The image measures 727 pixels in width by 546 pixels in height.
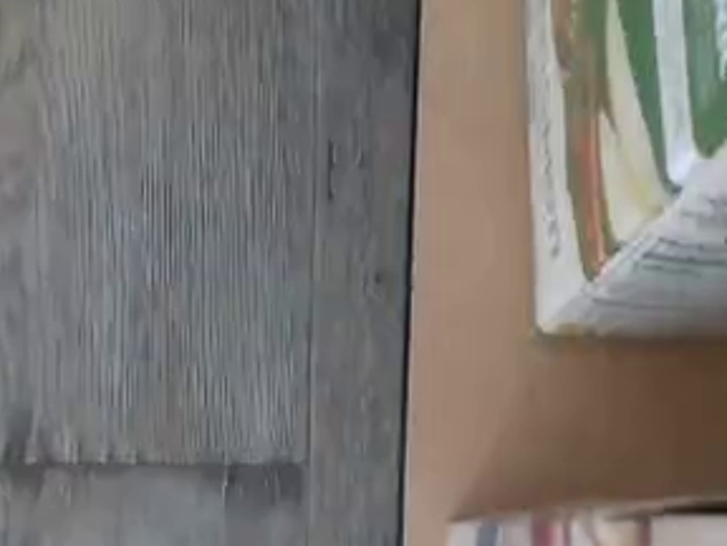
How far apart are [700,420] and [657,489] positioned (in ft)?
0.062

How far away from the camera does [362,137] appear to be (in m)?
0.446

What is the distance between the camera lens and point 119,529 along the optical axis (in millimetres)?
426

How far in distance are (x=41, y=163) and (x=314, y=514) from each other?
128 millimetres

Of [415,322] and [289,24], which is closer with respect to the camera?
[415,322]

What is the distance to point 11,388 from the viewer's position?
43.5 cm

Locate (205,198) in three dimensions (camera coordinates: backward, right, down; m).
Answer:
(-0.444, -0.045, -0.021)

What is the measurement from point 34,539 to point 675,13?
0.939 ft

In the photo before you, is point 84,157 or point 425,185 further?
point 84,157

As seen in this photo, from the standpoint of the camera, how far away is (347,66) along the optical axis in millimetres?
450

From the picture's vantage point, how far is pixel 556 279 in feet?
1.027

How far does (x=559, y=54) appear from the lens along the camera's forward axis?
29.1 centimetres

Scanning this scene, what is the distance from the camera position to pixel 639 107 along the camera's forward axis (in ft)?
0.717

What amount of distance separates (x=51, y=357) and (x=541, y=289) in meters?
0.162

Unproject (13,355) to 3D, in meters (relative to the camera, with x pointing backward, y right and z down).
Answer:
(-0.436, -0.098, 0.023)

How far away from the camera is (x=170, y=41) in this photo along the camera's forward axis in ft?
1.488

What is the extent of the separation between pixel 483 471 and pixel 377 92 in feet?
0.467

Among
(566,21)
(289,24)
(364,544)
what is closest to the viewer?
(566,21)

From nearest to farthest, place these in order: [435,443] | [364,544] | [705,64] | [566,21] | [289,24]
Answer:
[705,64], [566,21], [435,443], [364,544], [289,24]

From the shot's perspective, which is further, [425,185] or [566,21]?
[425,185]

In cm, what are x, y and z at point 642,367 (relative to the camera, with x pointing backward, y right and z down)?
(-35.1, 6.5, 2.2)

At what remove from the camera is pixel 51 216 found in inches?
17.48

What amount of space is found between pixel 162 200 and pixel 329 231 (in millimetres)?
49
